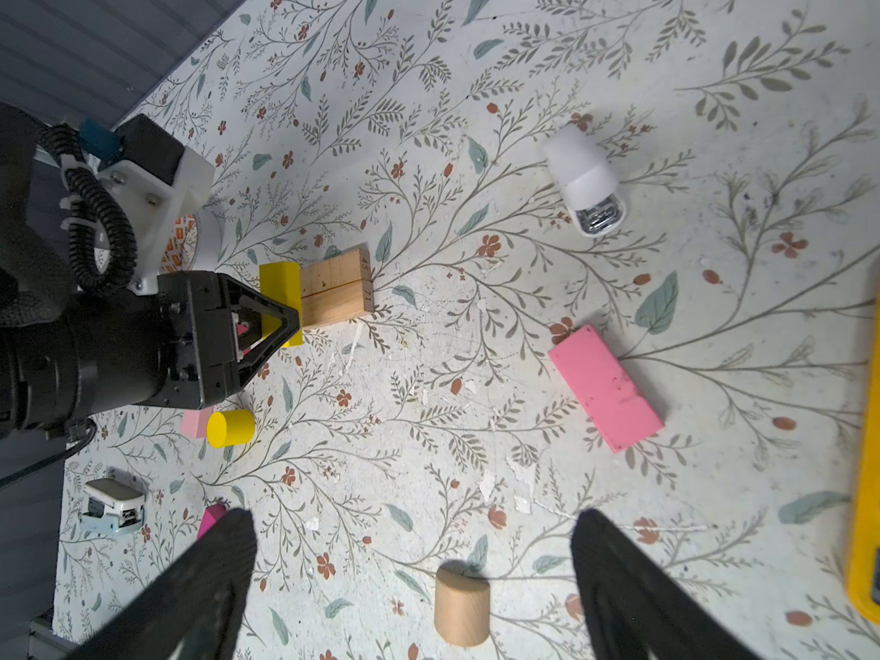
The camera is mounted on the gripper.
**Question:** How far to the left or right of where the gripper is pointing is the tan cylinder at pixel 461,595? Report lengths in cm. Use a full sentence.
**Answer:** Laterally, the tan cylinder at pixel 461,595 lies away from the gripper tips by 3.0 centimeters to the right.

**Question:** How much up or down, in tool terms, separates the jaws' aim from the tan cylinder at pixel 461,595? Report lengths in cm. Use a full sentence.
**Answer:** Aligning the fingers with the tan cylinder at pixel 461,595, as seen in the wrist camera, takes a vertical move of 15.8 centimeters down.

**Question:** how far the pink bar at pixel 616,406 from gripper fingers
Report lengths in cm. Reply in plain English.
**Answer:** Straight-line range from the fingertips to the pink bar at pixel 616,406: 15.1 centimeters.

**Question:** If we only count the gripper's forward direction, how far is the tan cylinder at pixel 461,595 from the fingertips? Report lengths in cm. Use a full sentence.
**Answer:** The approach depth from the fingertips to the tan cylinder at pixel 461,595 is about 7.0 centimeters.

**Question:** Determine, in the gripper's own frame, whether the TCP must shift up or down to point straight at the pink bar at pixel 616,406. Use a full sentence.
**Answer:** For pointing at the pink bar at pixel 616,406, the required vertical shift in the gripper's frame is down.

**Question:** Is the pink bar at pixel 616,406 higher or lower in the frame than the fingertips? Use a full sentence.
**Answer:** In the frame, the pink bar at pixel 616,406 appears higher than the fingertips.

